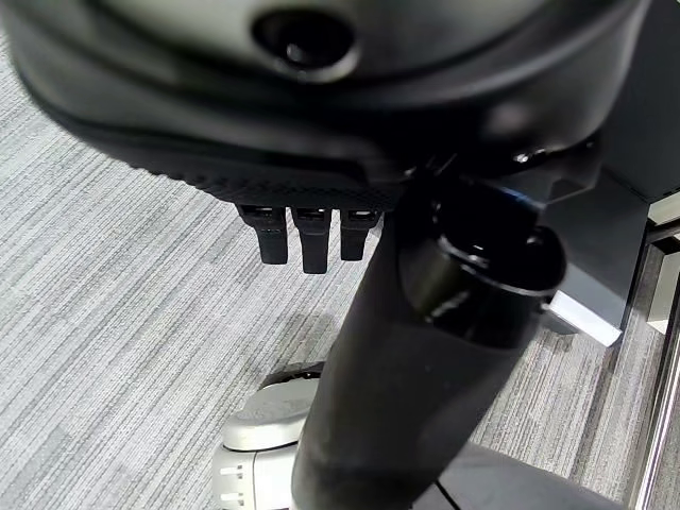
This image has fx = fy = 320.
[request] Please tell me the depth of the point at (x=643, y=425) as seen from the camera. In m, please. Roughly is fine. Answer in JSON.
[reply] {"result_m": 0.73}
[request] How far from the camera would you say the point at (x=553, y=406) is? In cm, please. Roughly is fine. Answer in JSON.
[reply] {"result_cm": 70}
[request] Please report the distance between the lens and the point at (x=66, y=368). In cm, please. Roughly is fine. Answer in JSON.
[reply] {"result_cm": 52}
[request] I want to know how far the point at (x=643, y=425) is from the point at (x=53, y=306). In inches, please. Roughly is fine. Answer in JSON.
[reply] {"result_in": 48}
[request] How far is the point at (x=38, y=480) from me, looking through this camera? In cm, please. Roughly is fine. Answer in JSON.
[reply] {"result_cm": 47}
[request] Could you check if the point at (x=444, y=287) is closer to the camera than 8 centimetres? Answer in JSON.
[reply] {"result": true}
